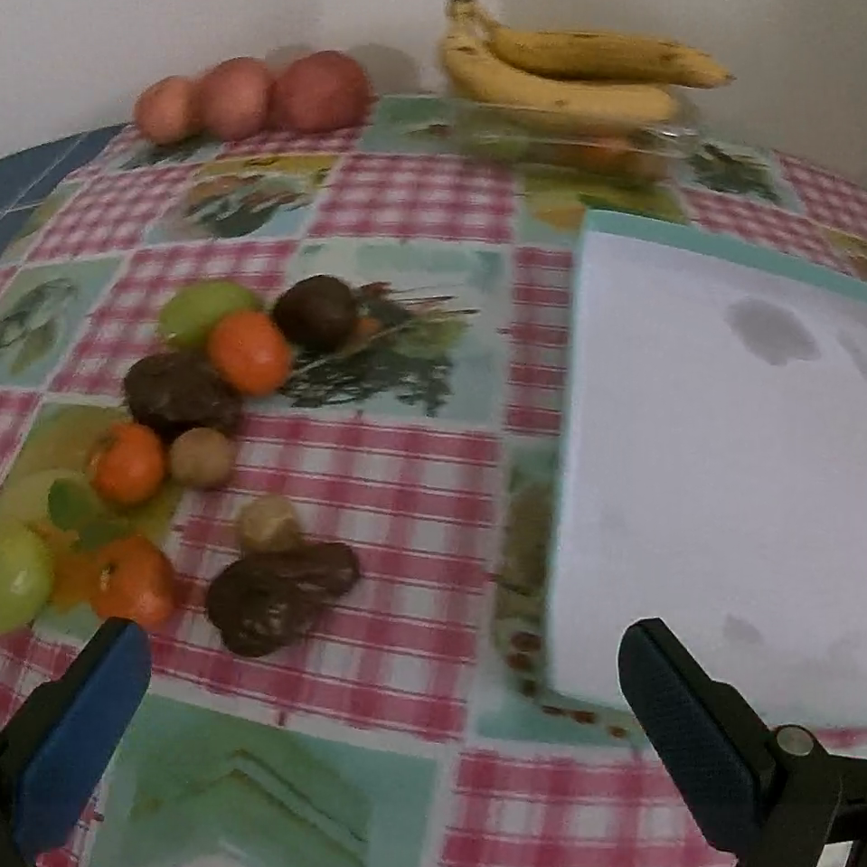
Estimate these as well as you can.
The estimated width of the orange fruit at x=249, y=350 is 3 centimeters.
Measured point to point, the orange fruit at x=249, y=350 and the dark fruit at x=315, y=314 are 4 centimeters apart.
The camera depth at the white tray at x=792, y=476 is 19 centimeters.
